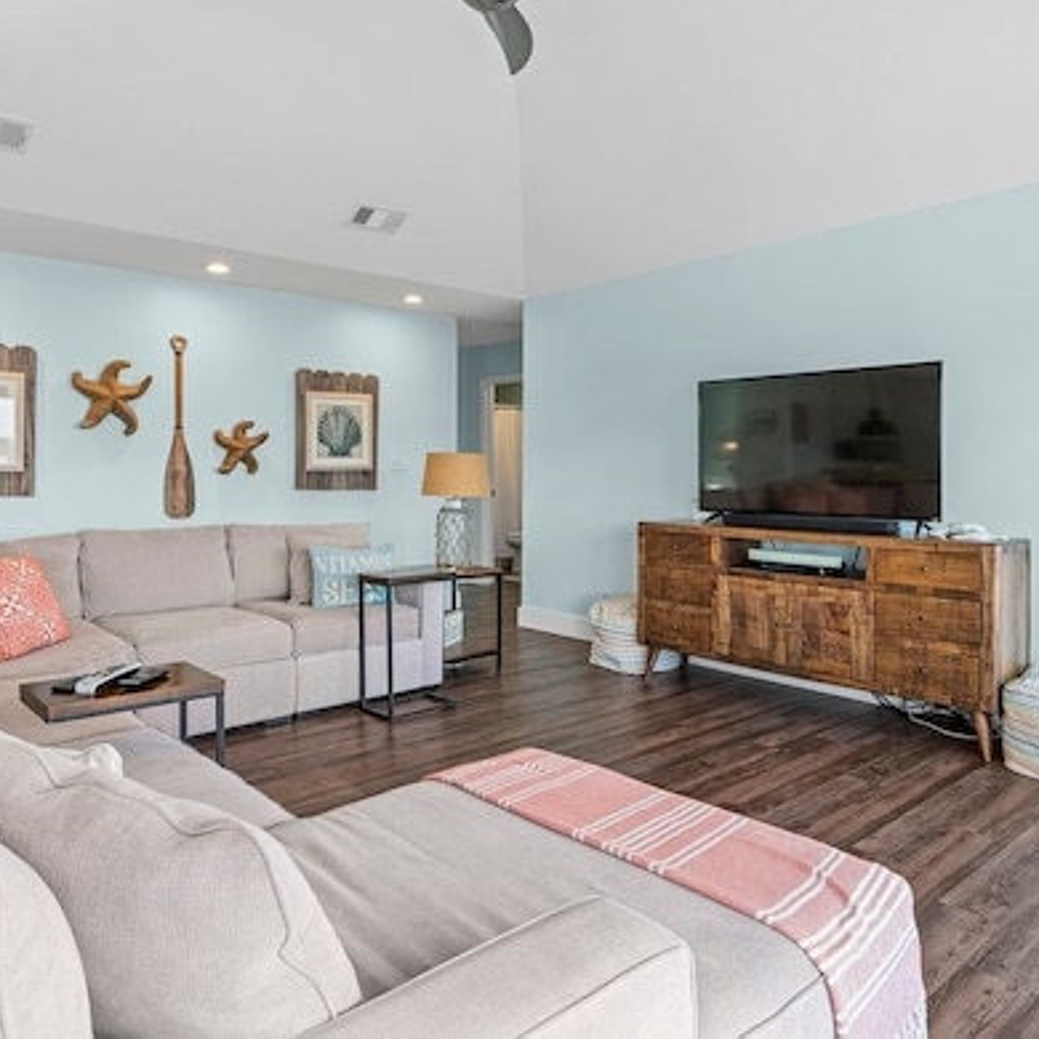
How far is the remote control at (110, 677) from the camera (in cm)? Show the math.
Opposite edges: (73, 692), (141, 664)
True size parallel to the image plane ≈ 23.9 cm
Apparent size = √((141 − 73)² + (692 − 664)²) = 74 px
Focal length ≈ 850 px
Depth = focal length × true size / apparent size = 850 × 23.9 / 74 = 274.5 cm
